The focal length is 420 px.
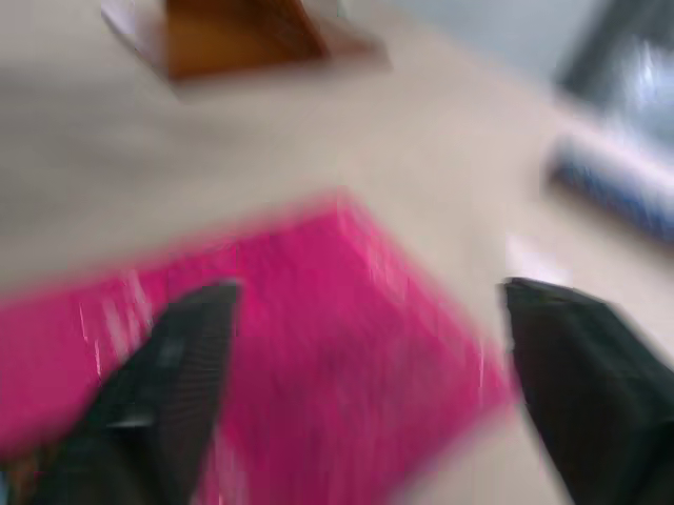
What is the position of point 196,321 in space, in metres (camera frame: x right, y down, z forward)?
(-0.024, 0.013, 0.075)

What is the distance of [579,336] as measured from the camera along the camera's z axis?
6.8 centimetres

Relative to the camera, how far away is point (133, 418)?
2.27 inches

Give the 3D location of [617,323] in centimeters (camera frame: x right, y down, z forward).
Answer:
(4.9, 1.2, 7.0)

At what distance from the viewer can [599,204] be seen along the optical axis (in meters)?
0.332

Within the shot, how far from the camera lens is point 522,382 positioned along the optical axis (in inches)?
3.46

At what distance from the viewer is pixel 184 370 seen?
0.213 feet

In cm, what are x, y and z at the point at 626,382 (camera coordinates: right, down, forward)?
(4.3, 1.9, 6.1)

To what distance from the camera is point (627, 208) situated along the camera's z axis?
0.330 metres

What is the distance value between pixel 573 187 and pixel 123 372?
371mm

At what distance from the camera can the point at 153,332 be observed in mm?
73

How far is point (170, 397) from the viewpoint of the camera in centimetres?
6.1

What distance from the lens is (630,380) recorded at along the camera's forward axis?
0.061 m
